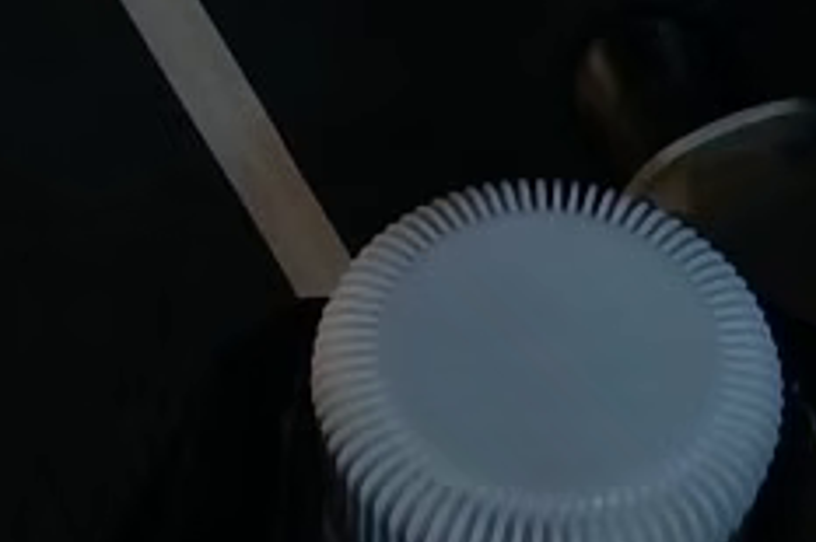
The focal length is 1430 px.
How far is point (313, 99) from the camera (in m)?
0.586
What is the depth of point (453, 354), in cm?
8.3
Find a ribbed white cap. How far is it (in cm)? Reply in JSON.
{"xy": [548, 382], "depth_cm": 8.1}
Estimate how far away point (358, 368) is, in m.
0.082
